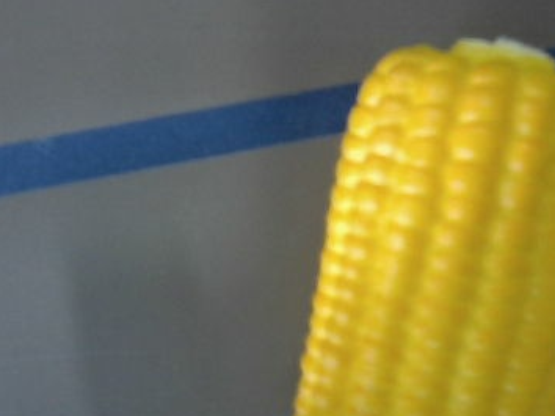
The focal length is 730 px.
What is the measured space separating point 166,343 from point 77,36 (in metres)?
0.065

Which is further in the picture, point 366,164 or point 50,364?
point 50,364

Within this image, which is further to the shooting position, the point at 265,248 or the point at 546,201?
the point at 265,248

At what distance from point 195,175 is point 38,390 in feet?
0.186

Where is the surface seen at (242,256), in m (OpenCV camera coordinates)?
(-0.007, 0.010, 0.155)

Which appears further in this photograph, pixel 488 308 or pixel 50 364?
pixel 50 364

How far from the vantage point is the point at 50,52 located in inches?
5.76

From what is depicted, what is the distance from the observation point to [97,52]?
0.147 meters

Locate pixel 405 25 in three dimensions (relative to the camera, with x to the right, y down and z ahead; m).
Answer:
(0.026, -0.038, 0.149)

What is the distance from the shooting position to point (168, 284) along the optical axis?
0.155 m

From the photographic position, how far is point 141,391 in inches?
6.22

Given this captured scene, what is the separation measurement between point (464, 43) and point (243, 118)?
0.156ft

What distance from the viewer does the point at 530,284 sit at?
113 millimetres

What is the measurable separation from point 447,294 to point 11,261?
9.0 cm

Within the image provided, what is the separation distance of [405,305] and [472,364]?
1.4cm

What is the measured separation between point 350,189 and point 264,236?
0.120 feet

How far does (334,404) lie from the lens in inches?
4.90

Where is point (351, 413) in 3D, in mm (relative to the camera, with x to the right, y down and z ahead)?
(13, 35, 123)

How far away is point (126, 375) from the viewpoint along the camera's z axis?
157 mm

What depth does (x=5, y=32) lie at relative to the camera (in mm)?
145

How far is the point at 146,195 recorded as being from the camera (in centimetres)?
15.1
